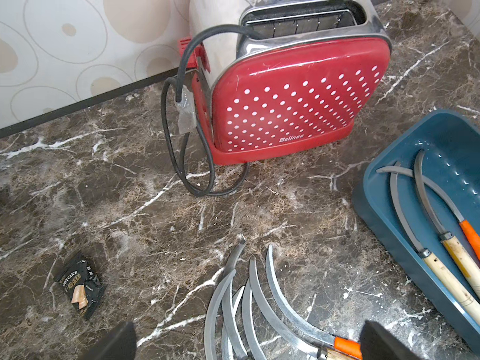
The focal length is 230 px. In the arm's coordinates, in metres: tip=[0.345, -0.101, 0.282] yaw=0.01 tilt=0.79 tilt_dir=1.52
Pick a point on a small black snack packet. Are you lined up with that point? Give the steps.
Small black snack packet: at (78, 280)
Where the gripper would land if lowered straight down: (238, 298)
Error right in the picture ≈ -0.230 m
Error up in the picture ≈ 0.024 m
Picture right, in the arm's axes = (cos(yaw), sin(yaw)) = (cos(0.01), sin(0.01)) = (1.000, 0.010)
Picture up, in the arm's axes = (-sin(yaw), cos(yaw)) = (-0.010, 1.000)
Move = error right × picture right + error up × picture up = -0.230 × (1.000, 0.010) + 0.024 × (-0.010, 1.000) = (-0.230, 0.022) m
Target = tip + move = (0.345, -0.101) + (-0.230, 0.022) = (0.115, -0.079) m
Distance to move = √((-0.230)² + 0.022²) = 0.231 m
Lined up (within 0.02 m)? 0.231 ≥ 0.02, so no
